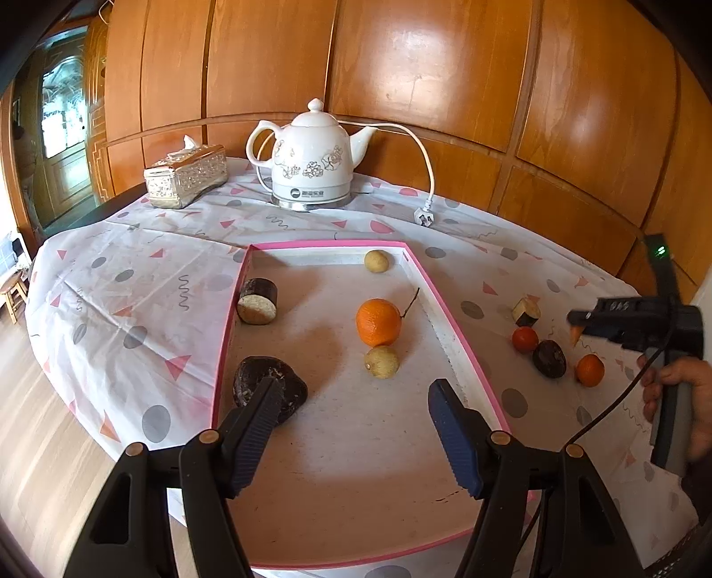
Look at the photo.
Of the two, the spot at pixel 450,185 and the spot at pixel 336,123, which is closest to the camera?

the spot at pixel 336,123

Distance between the spot at pixel 336,123 and the spot at pixel 307,115 please
Measure in mm.

~52 millimetres

Report the point-to-point distance between the spot at pixel 427,260 and the spot at pixel 323,333. Measure in mm.

~189 millimetres

Find the depth of the spot at pixel 447,443. Measure in mm.

~87 millimetres

Distance of the spot at pixel 307,115 from the lens in mm?

~368 millimetres

distance from camera to the spot at pixel 427,260 in mm?

~350 millimetres

